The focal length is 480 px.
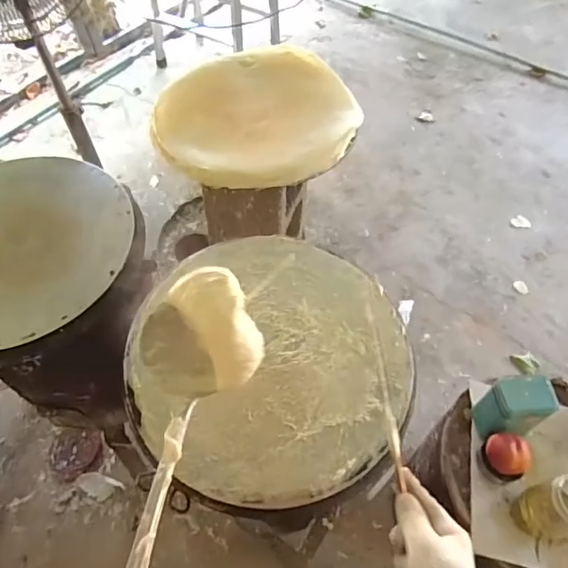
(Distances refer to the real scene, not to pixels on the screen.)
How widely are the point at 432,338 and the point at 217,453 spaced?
118.4 cm

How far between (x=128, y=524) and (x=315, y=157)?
107.0 centimetres

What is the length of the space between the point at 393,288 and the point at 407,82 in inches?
46.98

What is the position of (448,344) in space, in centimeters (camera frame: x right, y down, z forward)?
(54.4, 19.8, 161.1)

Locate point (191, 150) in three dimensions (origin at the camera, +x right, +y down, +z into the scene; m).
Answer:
(-0.160, -0.230, 0.810)

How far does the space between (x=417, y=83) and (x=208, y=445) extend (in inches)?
86.40

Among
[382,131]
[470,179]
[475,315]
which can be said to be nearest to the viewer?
[475,315]

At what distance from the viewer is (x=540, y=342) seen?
1.625 metres

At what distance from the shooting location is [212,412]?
62.3 centimetres

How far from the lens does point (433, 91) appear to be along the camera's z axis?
2307 millimetres

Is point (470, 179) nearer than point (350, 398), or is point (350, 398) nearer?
point (350, 398)

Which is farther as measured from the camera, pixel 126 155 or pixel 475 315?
pixel 126 155

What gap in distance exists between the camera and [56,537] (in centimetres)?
125.7

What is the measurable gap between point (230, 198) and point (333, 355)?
0.456 metres

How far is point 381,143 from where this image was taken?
7.080ft

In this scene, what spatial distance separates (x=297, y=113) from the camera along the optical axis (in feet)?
3.138

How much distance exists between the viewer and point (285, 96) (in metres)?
0.973

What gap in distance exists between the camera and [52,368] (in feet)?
2.973

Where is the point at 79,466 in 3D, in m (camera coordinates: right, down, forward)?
(-0.580, 0.516, 1.362)

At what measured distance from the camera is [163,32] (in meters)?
2.446

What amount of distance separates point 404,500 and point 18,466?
126.3cm

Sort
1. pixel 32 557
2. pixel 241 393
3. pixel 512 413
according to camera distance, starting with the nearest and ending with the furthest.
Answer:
pixel 241 393 → pixel 512 413 → pixel 32 557

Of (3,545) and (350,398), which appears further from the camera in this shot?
(3,545)
